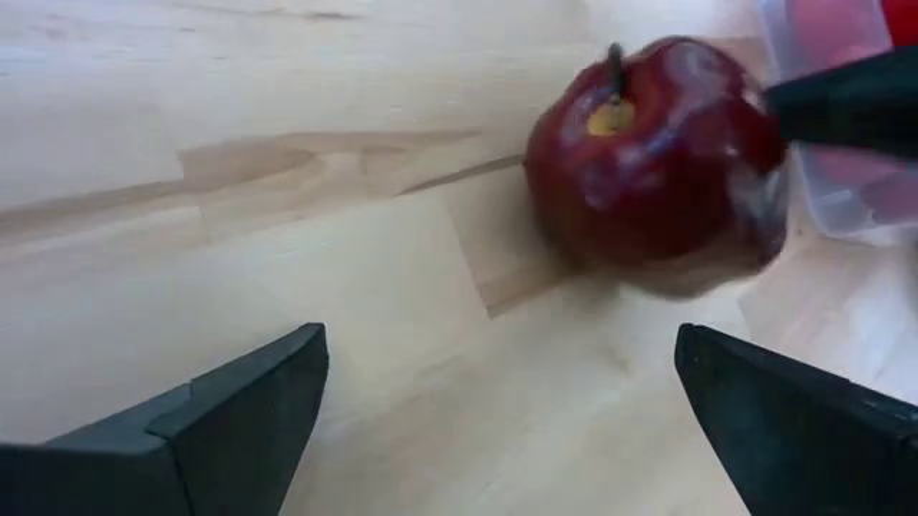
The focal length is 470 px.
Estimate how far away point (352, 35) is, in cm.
13.8
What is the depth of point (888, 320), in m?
0.32
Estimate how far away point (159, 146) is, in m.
0.10
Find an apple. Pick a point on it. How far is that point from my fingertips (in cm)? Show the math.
Where the fingertips would meet: at (506, 343), depth ≈ 11.0 cm
Apple: at (653, 144), depth ≈ 11.5 cm
Ahead = object depth - fingertip depth = 11.5 - 11.0 = 0.5 cm
Right of the fingertips ≈ 3.7 cm
Down from the fingertips ≈ -4.9 cm
Total distance = √(ahead² + right² + down²) = √(0.5² + 3.7² + (-4.9)²) = 6.2 cm
